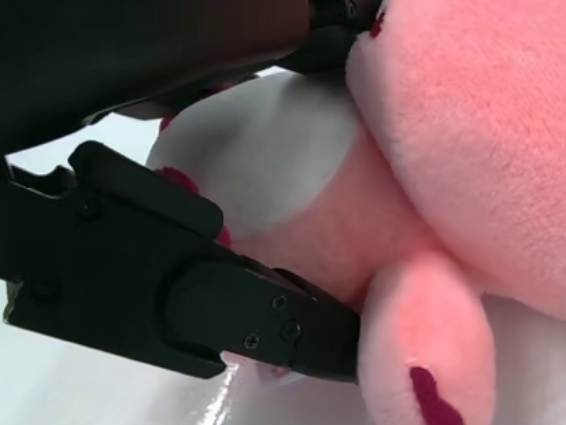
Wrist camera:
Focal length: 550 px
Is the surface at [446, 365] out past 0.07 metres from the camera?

Yes.

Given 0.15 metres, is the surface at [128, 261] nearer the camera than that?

Yes.

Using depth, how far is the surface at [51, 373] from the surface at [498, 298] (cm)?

15.9 centimetres

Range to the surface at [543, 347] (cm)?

The camera is 13.2 centimetres from the surface at [543, 347].

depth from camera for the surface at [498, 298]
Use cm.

Close to 14.5 centimetres.

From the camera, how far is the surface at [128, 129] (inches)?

I'd estimate 11.8 inches.

